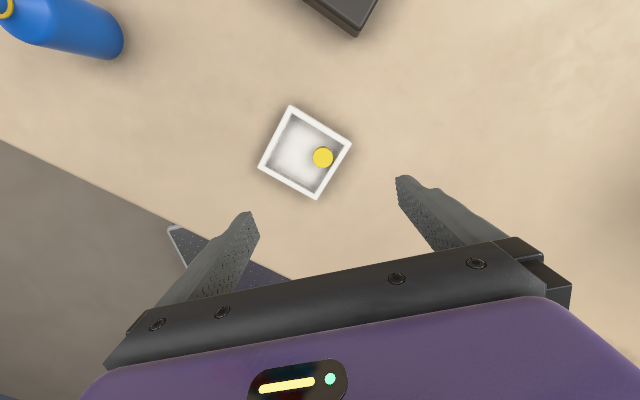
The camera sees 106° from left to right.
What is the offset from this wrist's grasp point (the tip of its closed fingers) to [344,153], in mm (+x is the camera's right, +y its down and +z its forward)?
(34, -78, 187)

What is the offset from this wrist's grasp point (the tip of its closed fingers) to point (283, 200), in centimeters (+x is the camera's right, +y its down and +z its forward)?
(-6.8, -0.6, 24.1)

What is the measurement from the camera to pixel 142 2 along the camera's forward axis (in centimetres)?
32.7

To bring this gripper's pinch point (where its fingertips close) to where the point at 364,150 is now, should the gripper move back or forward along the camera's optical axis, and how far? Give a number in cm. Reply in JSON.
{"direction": "forward", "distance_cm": 20.9}

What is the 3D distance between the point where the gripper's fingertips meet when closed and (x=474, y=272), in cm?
13.0

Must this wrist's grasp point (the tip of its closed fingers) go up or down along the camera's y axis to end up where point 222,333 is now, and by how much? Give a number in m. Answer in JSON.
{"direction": "down", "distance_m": 0.028}

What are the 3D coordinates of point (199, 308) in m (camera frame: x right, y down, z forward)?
(-0.037, 0.033, 0.074)

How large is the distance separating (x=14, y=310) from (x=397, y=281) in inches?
101.92

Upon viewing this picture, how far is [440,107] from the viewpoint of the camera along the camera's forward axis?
1.217ft

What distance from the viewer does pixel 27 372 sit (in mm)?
1772

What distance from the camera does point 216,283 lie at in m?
0.12

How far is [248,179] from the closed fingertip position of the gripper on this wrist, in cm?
26.3

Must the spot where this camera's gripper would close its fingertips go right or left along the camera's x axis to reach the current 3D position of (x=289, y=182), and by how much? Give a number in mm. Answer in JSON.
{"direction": "left", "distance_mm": 52}

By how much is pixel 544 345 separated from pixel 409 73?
38.9 centimetres

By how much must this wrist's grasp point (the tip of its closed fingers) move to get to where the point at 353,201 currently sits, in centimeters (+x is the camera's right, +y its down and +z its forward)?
(5.6, -0.4, 24.0)

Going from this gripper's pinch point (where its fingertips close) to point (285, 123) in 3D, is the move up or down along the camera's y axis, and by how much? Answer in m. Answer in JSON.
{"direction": "up", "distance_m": 0.120}

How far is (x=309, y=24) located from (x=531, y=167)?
41.7 centimetres

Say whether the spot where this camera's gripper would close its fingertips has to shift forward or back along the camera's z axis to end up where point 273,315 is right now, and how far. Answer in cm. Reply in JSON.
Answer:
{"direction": "back", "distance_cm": 12.1}

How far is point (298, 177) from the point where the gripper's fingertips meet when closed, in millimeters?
225

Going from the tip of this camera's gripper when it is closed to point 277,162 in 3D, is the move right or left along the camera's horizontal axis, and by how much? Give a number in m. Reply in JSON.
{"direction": "left", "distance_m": 0.073}
